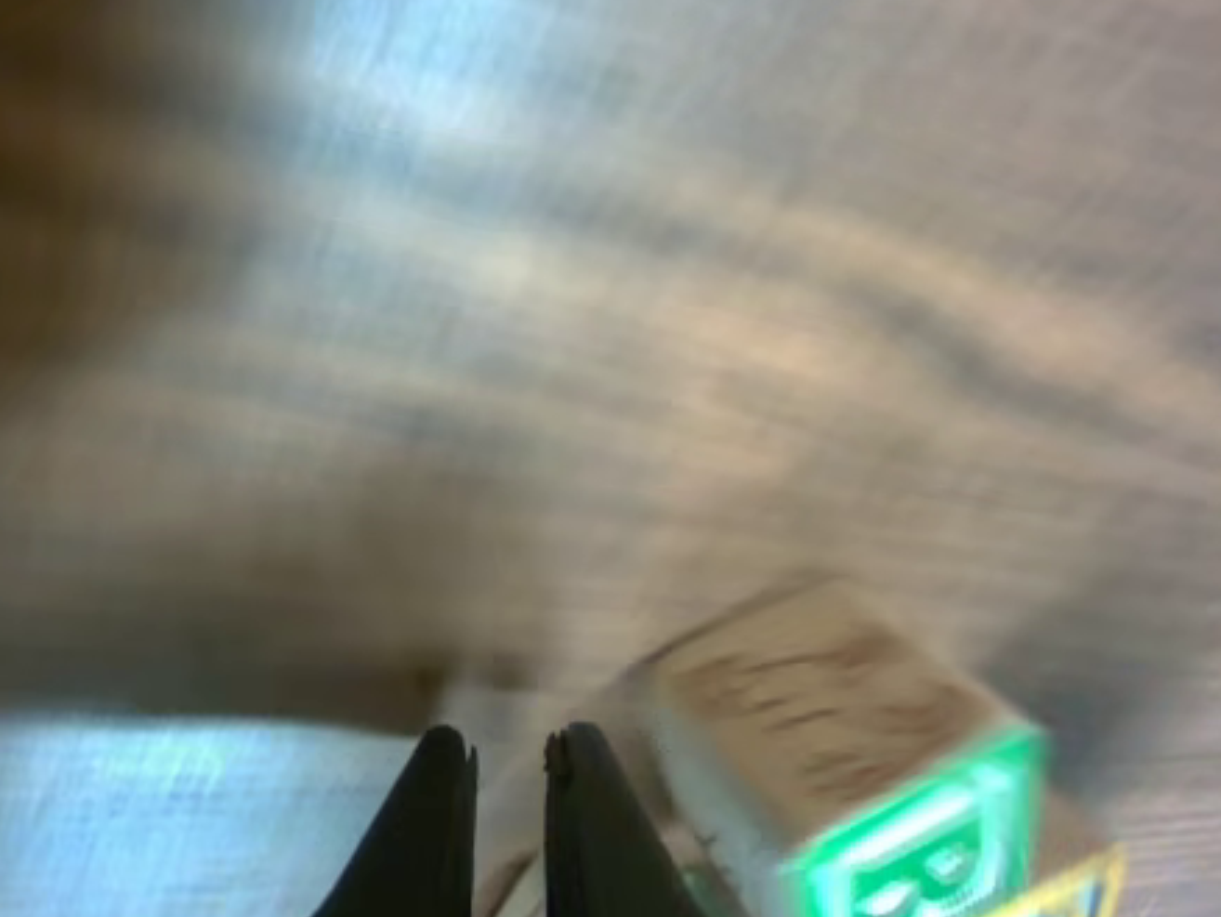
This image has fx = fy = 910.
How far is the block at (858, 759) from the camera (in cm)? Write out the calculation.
Physical size ~ 3.5 cm
Endpoints: (714, 858), (974, 680)
Size in the image = sqrt((974 - 714)**2 + (858 - 680)**2) = 315 px
Distance from the camera = focal length * physical size / size in the image = 910 * 3.5 / 315 = 10.1 cm
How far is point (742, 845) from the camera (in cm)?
9.6
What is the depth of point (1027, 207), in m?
0.102
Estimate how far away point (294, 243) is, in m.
0.075
